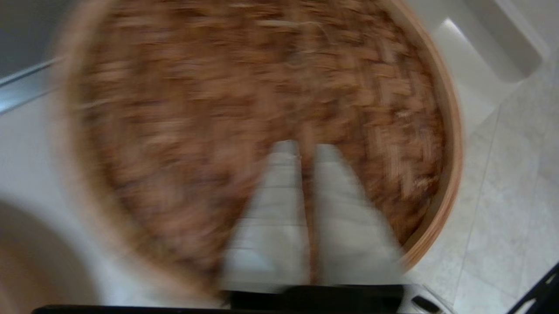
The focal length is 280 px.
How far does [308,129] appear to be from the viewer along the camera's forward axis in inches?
7.00

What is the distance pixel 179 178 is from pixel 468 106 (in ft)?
1.248

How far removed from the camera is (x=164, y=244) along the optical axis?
0.466ft

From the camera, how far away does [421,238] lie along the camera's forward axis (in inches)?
6.85

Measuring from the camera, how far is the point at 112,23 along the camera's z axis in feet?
0.551

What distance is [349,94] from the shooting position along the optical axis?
0.633 feet

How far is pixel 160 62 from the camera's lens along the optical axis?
17.0cm

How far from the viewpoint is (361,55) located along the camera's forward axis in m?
0.206

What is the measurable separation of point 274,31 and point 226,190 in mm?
114

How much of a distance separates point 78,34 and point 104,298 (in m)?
0.185

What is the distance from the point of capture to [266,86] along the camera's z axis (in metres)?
0.179

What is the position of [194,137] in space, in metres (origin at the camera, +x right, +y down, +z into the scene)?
(-0.049, -0.013, 0.162)

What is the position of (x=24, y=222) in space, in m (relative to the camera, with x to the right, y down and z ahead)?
(-0.188, 0.046, 0.205)

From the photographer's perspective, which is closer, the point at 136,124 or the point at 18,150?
the point at 136,124

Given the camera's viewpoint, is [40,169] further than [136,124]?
Yes

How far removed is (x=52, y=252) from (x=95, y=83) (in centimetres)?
13.8

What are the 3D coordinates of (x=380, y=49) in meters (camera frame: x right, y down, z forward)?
(0.076, -0.084, 0.214)

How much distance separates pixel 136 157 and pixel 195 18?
0.324 feet

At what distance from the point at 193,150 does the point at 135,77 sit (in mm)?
56

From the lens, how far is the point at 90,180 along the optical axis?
140mm
